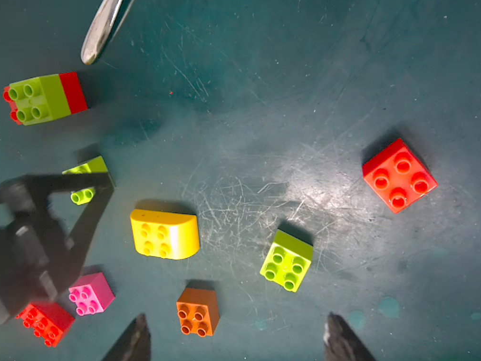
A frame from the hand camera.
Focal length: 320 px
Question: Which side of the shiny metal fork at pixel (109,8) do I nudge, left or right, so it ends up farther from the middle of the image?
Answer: right

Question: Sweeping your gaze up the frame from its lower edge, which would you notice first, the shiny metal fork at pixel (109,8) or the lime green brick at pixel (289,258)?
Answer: the lime green brick

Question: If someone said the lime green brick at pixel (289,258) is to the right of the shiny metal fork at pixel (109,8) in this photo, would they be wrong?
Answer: no

